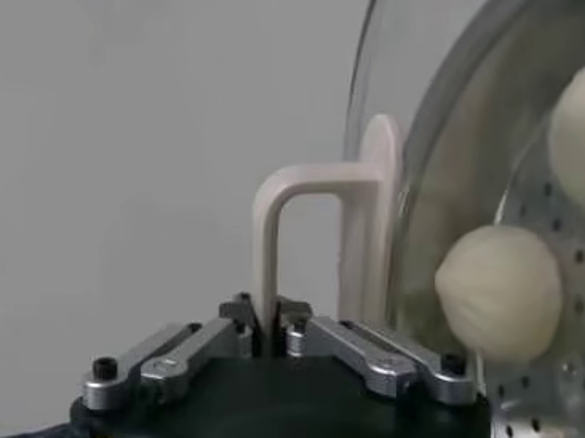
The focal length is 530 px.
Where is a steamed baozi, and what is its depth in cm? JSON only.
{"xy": [499, 290], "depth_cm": 27.9}
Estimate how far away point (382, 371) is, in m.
0.158
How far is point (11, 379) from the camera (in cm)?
59.0
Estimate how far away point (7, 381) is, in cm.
59.0
